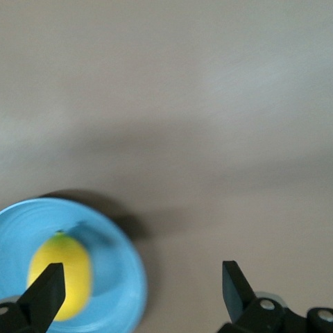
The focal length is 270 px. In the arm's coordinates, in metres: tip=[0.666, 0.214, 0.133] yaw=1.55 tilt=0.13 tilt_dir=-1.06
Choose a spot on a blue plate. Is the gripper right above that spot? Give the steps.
Blue plate: pixel (7, 232)
Going straight down, the gripper lands at: (165, 198)
Offset right in the picture ≈ -0.186 m
Offset up in the picture ≈ -0.041 m
Picture right, in the arm's axes = (cos(yaw), sin(yaw)) = (cos(1.55), sin(1.55)) = (0.021, 1.000)
Picture up, in the arm's axes = (-sin(yaw), cos(yaw)) = (-1.000, 0.021)
Move = offset right × picture right + offset up × picture up = -0.186 × (0.021, 1.000) + (-0.041) × (-1.000, 0.021) = (0.037, -0.187) m
Goal = tip + move = (0.666, 0.214) + (0.037, -0.187) = (0.703, 0.027) m
Distance to move = √(0.037² + (-0.187)²) = 0.191 m
Lined up (within 0.02 m)? 0.191 ≥ 0.02, so no
